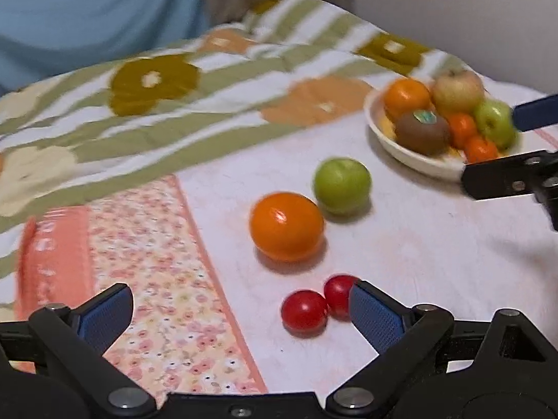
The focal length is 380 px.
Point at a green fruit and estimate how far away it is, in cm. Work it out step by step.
Location: (342, 181)
Endpoints: (312, 186), (371, 186)
Span in the image = 371 - 312 = 59 px
True span ~ 5.3 cm
Depth = focal length * true span / span in the image = 380 * 5.3 / 59 = 34.1 cm
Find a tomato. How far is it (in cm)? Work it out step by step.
Location: (305, 306)
Endpoints: (280, 313), (327, 313)
Span in the image = 327 - 280 = 47 px
True span ~ 3.3 cm
Depth = focal length * true span / span in the image = 380 * 3.3 / 47 = 26.7 cm
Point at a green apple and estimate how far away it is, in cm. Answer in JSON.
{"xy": [492, 114], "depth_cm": 35.0}
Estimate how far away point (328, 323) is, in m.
0.269
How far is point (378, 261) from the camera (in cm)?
30.2
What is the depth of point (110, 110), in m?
0.942
